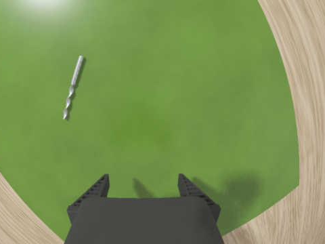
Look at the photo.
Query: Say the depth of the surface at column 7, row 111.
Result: 0.146 meters
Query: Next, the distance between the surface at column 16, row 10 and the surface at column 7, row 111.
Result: 0.114 meters
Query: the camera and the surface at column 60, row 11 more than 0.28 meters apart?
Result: no
